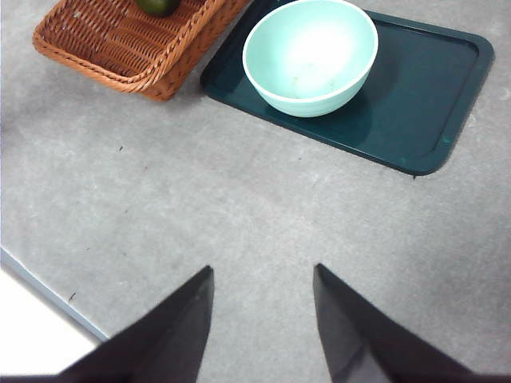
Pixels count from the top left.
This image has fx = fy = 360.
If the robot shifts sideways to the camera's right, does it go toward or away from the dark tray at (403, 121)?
toward
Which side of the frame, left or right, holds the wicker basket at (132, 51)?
left
